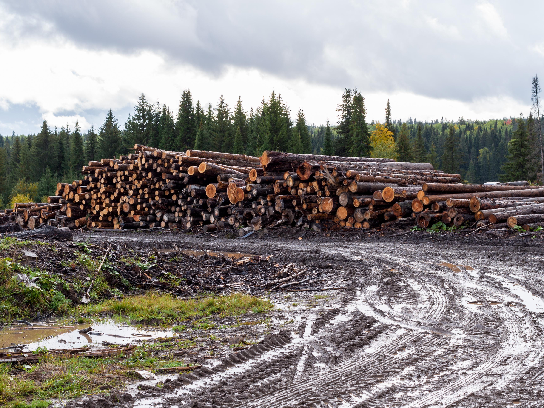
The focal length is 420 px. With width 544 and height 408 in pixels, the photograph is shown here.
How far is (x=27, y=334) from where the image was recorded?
476cm

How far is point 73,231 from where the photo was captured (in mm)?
20192

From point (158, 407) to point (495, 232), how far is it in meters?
12.0

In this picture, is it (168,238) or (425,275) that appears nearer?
(425,275)

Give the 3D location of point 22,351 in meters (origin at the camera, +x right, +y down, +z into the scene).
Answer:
(-2.39, 1.41, 4.04)

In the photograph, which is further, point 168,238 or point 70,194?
point 70,194

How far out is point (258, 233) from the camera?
610 inches

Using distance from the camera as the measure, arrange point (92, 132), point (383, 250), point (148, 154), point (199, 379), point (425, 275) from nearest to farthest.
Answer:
point (199, 379), point (425, 275), point (383, 250), point (148, 154), point (92, 132)

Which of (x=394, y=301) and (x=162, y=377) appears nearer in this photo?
(x=162, y=377)

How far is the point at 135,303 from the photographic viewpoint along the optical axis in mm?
5895

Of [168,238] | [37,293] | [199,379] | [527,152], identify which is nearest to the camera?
[199,379]

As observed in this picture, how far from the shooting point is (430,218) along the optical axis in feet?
45.3

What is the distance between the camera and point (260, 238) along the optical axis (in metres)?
14.9

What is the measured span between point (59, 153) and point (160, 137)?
18.1 m

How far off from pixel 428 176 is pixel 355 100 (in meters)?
35.6

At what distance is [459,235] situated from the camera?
12.6 metres

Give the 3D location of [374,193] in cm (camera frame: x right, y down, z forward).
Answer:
(356, -37, 1473)

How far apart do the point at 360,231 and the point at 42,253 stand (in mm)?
10218

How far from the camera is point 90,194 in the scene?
839 inches

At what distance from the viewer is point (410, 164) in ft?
68.6

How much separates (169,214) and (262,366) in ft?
50.9

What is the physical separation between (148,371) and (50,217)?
21.4 meters

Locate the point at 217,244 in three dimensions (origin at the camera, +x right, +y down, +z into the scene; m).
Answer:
(-1.77, 1.32, 13.92)
